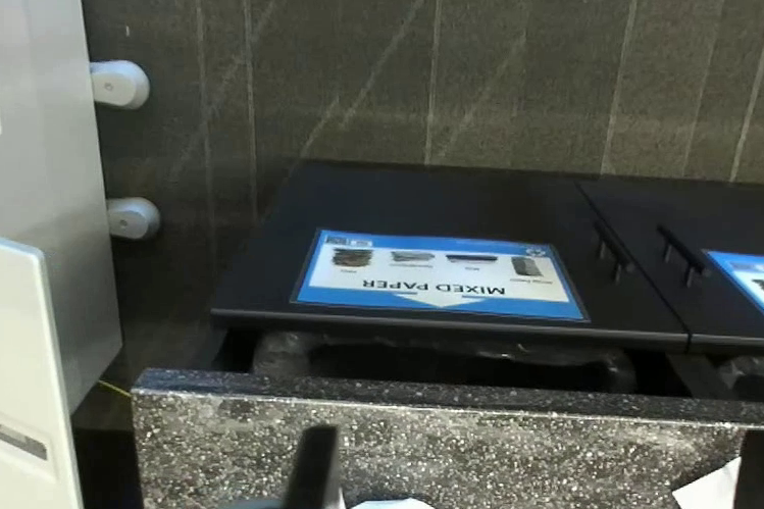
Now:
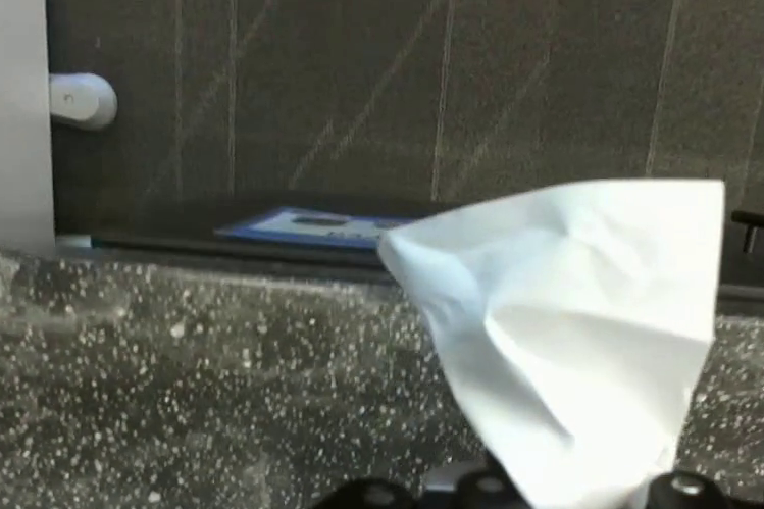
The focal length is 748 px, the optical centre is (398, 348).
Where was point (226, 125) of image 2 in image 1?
[247, 102]
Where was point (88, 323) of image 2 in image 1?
[259, 426]
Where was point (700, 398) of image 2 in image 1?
[588, 454]
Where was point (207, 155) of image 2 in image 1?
[232, 128]
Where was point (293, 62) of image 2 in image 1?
[302, 45]
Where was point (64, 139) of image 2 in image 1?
[106, 119]
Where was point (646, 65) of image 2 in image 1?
[610, 42]
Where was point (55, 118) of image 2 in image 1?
[98, 104]
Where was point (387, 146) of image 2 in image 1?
[387, 116]
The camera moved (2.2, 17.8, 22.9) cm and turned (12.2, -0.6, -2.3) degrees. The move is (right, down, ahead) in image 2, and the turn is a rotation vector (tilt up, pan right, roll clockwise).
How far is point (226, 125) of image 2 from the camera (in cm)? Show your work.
In image 1: (247, 102)
Lens distortion: small
Without the rotation = (247, 102) rotated by (-12.2, 0.6, 2.3) degrees = (268, 264)
Shift in y = 264 − 125 = 139 px
Pixels from centre = 264 − 348 = -84 px
Depth = (focal length × move down − pixels from centre × move ahead) / shift = (748 × 17.8 − (-84) × 22.9) / 139 = (13314.4 − (-1923.6)) / 139 = 15238 / 139 = 109.6 cm
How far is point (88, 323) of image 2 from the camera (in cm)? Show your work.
In image 1: (259, 426)
Lens distortion: small
Without the rotation = (259, 426) rotated by (-12.2, 0.6, 2.3) degrees = (254, 587)
Shift in y = 587 − 323 = 264 px
Pixels from centre = 587 − 348 = 239 px
Depth = (focal length × move down − pixels from centre × move ahead) / shift = (748 × 17.8 − 239 × 22.9) / 264 = (13314.4 − 5473.1) / 264 = 7841.3 / 264 = 29.7 cm
